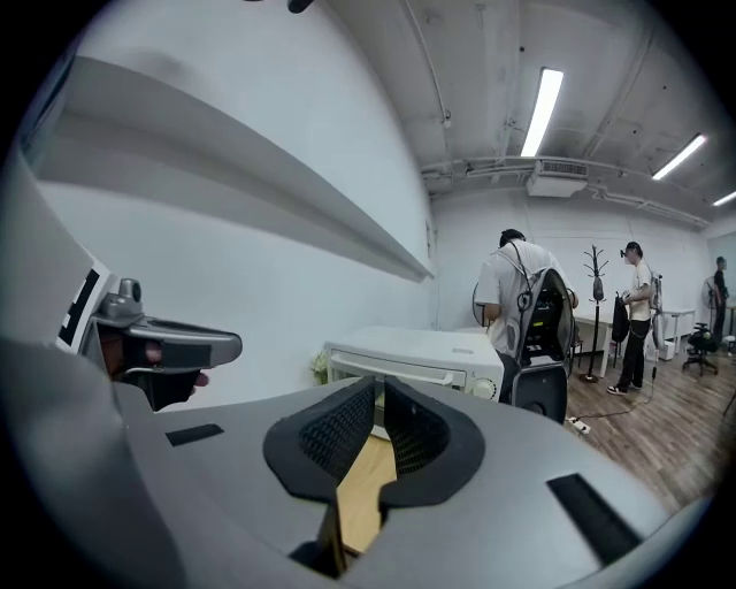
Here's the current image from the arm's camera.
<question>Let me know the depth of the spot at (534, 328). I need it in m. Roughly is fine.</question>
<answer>About 0.66m.</answer>
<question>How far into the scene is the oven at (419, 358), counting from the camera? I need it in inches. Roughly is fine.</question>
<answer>About 13in.</answer>
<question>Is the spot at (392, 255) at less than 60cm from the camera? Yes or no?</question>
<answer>No.</answer>
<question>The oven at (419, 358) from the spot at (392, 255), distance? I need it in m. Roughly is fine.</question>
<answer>About 1.16m.</answer>
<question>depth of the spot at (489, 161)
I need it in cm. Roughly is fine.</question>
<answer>About 195cm.</answer>
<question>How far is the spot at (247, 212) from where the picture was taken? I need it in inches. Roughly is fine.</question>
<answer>About 16in.</answer>
